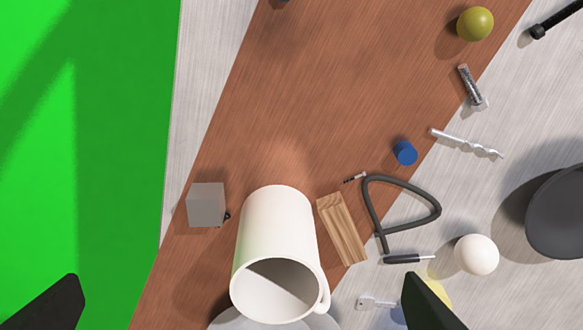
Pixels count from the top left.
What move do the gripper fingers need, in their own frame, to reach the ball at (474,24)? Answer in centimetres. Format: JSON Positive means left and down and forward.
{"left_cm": -15.9, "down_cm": -4.2, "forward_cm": 22.6}
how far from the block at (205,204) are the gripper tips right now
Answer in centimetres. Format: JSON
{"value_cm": 25.3}
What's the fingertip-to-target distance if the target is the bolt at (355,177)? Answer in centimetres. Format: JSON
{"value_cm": 27.9}
